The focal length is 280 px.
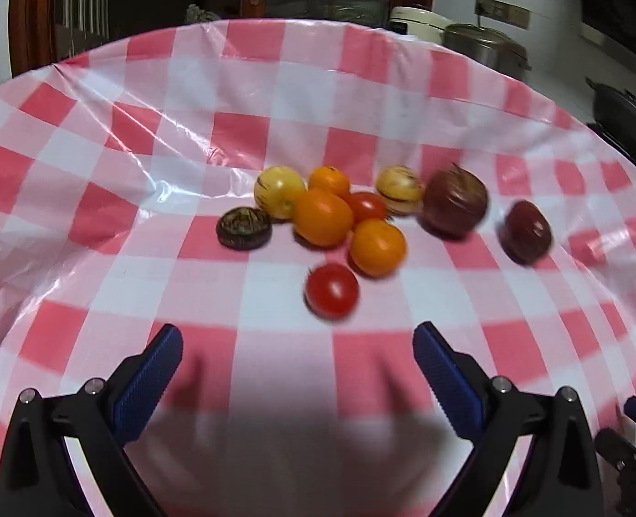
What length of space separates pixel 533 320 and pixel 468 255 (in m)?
0.09

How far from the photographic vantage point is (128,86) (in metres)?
0.20

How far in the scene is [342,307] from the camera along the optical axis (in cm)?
16.2

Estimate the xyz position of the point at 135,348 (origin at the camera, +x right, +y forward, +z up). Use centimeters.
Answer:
(-11.0, 13.8, -5.7)

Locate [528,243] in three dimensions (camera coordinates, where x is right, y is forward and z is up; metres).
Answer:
(0.209, 0.219, 0.012)

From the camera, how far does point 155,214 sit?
0.741 ft

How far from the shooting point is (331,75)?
0.746ft

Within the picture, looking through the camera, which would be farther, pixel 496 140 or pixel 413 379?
pixel 496 140

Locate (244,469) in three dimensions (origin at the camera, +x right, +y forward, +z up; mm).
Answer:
(-33, 104, -103)

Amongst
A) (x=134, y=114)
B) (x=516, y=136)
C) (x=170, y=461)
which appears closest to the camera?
(x=170, y=461)

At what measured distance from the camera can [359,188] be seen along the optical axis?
286 millimetres

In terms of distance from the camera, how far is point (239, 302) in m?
0.18

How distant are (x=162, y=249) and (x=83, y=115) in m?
0.18

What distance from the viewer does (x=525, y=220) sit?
22.3cm

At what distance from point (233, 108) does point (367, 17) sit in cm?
129.4

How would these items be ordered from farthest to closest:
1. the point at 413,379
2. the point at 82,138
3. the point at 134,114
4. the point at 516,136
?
the point at 516,136 → the point at 134,114 → the point at 82,138 → the point at 413,379

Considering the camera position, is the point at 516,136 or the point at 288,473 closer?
the point at 288,473

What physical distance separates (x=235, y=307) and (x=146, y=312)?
62 mm

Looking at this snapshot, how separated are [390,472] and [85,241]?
268 millimetres

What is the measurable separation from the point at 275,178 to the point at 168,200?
109 mm

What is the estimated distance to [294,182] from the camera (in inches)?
8.61

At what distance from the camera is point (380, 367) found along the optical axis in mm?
154

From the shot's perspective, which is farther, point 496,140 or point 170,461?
point 496,140
